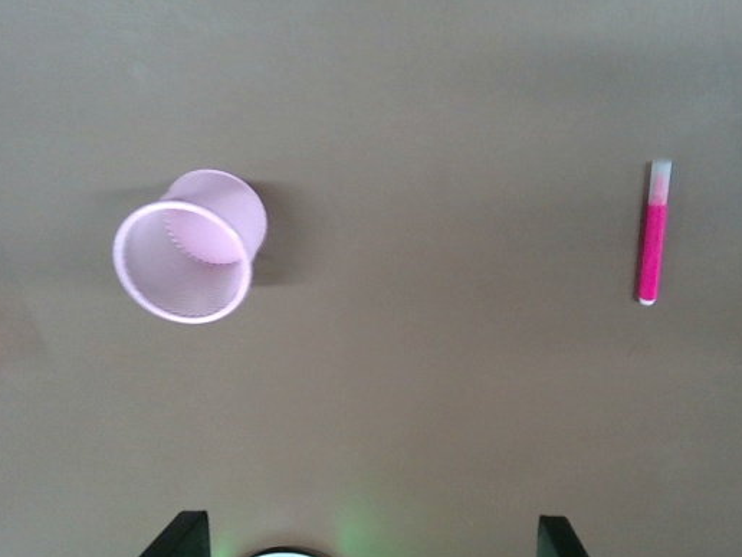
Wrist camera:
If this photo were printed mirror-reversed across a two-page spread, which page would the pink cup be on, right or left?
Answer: right
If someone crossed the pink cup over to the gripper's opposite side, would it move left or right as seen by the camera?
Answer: right
